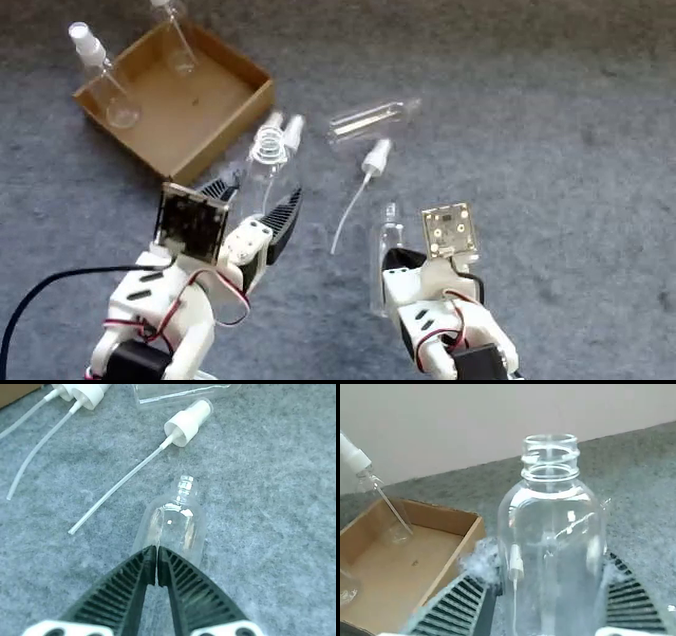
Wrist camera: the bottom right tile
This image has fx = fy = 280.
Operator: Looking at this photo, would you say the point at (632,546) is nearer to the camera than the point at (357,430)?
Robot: Yes.
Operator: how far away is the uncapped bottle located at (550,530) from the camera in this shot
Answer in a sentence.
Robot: Seen from the camera, the uncapped bottle located at (550,530) lies at a depth of 105 mm.
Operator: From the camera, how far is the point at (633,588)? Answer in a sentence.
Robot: From the lens, the point at (633,588) is about 100 mm away.
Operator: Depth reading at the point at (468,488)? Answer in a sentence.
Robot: The distance between the lens and the point at (468,488) is 441 mm.
